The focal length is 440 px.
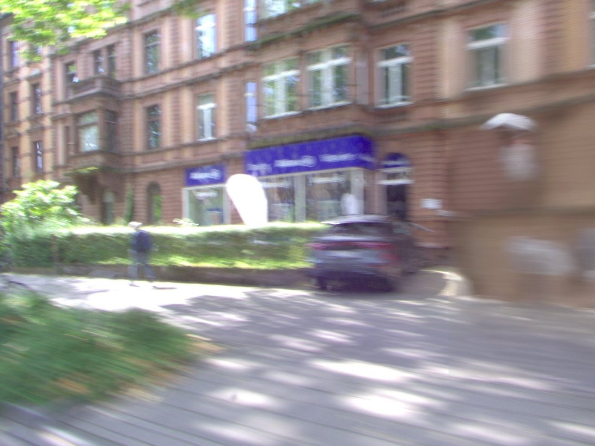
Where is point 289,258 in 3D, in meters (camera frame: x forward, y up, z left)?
(11.37, -0.88, 0.20)

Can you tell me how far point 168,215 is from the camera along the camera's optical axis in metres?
22.1

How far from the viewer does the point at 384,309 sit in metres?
7.86

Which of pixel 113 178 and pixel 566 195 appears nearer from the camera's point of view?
pixel 566 195

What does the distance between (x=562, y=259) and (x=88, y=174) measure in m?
22.9

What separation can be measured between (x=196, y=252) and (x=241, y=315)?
5.72 metres

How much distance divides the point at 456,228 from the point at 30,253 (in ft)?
54.0

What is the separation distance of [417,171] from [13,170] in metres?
27.8

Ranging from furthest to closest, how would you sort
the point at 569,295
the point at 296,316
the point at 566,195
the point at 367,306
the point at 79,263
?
the point at 79,263 > the point at 566,195 > the point at 569,295 > the point at 367,306 > the point at 296,316

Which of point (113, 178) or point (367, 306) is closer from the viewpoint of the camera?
point (367, 306)

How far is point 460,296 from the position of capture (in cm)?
896

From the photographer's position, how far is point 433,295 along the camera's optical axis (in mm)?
9188

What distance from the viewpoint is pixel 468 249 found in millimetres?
15241

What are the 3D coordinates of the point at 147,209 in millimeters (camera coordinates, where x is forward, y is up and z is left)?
(23084, 667, 7844)

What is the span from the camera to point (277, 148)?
1672 centimetres

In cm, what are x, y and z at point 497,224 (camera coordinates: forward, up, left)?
(1472, -6, -669)

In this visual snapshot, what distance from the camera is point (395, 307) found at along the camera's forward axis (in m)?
8.04

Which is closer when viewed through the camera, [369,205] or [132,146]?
[369,205]

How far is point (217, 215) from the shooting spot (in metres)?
20.9

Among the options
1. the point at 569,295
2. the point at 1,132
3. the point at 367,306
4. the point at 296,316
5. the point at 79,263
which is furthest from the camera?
the point at 1,132

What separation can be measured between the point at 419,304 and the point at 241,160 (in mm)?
12818

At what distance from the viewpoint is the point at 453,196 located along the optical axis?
1553 cm

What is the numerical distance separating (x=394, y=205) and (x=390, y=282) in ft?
33.2
